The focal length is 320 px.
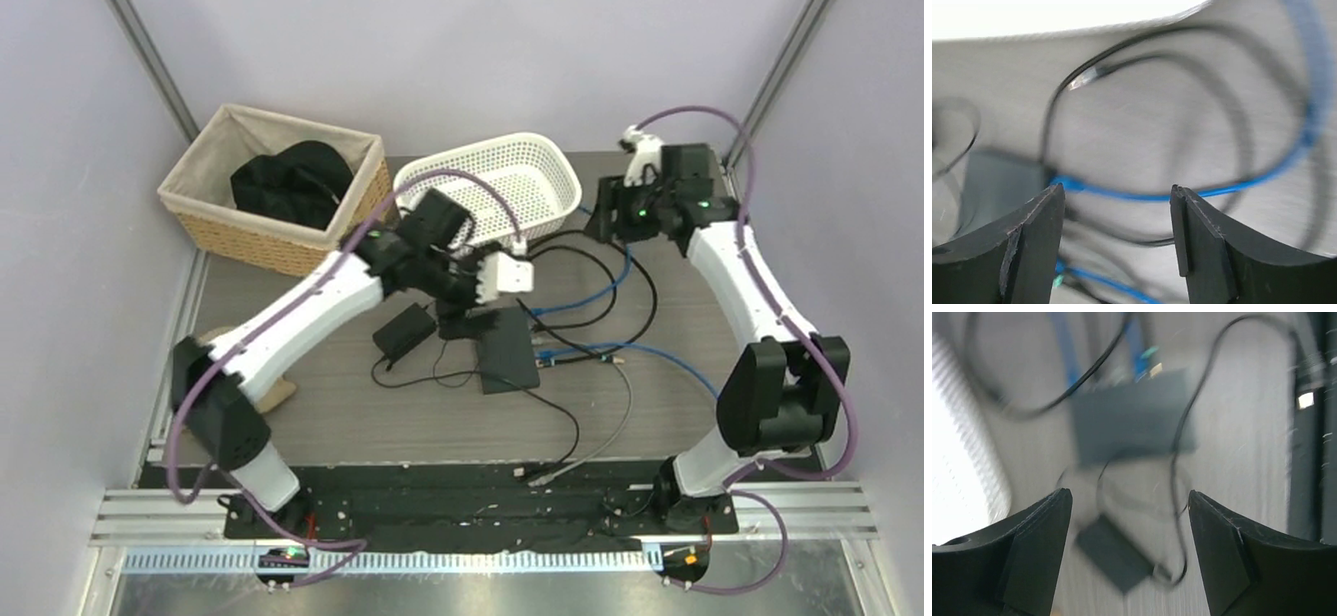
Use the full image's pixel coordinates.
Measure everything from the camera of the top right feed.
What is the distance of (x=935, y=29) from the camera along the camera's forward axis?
0.28m

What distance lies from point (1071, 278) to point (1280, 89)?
287 millimetres

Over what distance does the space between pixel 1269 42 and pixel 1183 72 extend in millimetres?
83

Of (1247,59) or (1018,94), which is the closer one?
(1247,59)

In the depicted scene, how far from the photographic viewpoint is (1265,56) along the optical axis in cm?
30.2

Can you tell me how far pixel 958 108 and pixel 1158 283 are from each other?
30.5 centimetres

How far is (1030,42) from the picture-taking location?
13.97 inches

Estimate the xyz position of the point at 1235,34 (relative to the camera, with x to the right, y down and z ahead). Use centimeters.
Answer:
(9.6, -11.1, 30.8)

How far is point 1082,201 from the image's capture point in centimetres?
34.6

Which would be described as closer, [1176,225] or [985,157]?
[1176,225]

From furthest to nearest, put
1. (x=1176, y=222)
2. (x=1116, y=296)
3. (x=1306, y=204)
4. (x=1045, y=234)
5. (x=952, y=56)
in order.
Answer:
(x=952, y=56) → (x=1116, y=296) → (x=1306, y=204) → (x=1176, y=222) → (x=1045, y=234)

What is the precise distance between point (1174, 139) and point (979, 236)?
0.25m

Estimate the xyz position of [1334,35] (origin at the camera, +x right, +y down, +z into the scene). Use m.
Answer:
(0.178, -0.103, 0.289)

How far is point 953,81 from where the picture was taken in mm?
378

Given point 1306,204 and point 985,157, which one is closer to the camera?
point 1306,204

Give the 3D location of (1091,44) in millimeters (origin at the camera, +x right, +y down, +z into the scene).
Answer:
(-45, -113, 339)

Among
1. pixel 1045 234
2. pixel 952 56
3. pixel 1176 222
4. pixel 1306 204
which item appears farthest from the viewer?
pixel 952 56

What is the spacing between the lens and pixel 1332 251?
0.967ft

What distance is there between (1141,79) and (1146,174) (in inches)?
3.79

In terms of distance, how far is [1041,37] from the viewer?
0.35m

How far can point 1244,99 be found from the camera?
1.008 feet

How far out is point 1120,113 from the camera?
33.4 centimetres

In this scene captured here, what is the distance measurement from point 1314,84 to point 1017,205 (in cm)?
31.1
